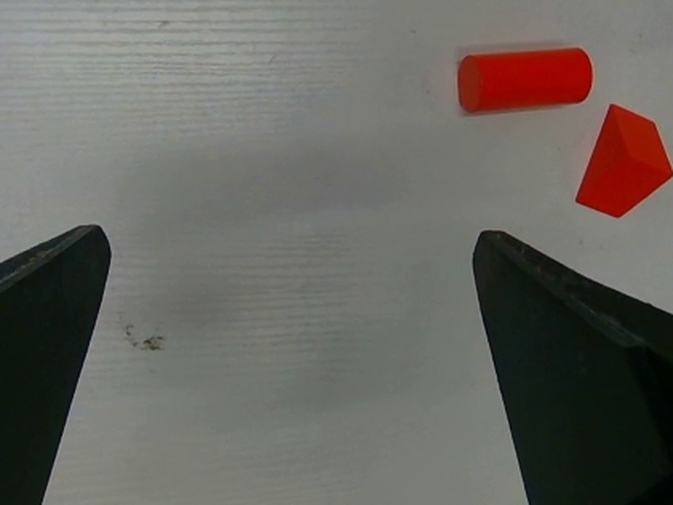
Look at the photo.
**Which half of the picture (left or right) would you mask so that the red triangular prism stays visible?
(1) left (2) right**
1

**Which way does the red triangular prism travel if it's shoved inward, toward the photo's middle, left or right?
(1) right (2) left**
2

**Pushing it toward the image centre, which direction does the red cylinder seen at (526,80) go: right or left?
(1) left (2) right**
1

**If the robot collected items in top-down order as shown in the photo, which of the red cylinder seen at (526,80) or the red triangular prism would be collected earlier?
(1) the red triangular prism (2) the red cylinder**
2

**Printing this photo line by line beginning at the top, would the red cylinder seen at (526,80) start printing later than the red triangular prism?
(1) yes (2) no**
2

